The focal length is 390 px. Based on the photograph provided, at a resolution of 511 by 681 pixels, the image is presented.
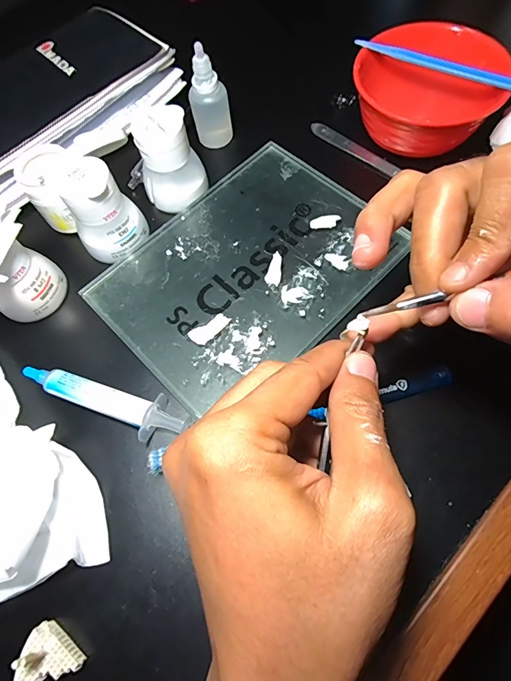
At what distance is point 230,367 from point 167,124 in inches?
6.83

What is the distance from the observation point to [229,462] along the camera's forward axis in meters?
0.119

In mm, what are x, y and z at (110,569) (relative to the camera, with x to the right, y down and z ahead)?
(-81, 128, 217)

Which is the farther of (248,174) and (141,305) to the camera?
(248,174)

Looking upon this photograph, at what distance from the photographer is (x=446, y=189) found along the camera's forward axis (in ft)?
0.480

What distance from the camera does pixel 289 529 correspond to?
0.113 metres

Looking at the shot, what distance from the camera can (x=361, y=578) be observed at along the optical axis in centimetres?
11.2

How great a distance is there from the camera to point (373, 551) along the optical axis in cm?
11.4

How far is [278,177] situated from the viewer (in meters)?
0.315

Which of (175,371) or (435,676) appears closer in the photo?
(435,676)

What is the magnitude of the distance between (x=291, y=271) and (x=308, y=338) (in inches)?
2.05

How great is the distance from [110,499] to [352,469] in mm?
167

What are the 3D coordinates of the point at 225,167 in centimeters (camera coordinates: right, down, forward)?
(-4.8, -28.3, 62.9)

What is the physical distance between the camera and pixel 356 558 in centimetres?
11.3

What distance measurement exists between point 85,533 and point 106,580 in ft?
0.092

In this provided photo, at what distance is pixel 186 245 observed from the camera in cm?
28.8

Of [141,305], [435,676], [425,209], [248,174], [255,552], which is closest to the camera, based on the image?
[255,552]

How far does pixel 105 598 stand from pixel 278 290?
0.689 feet

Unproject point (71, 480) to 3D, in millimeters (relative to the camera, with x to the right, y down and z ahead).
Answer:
(-110, 84, 231)

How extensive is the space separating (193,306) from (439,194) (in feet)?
0.570

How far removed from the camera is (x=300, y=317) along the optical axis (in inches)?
10.25

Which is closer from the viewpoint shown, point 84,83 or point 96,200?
point 96,200

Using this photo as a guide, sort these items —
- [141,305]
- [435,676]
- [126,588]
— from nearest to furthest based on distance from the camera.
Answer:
[435,676], [126,588], [141,305]
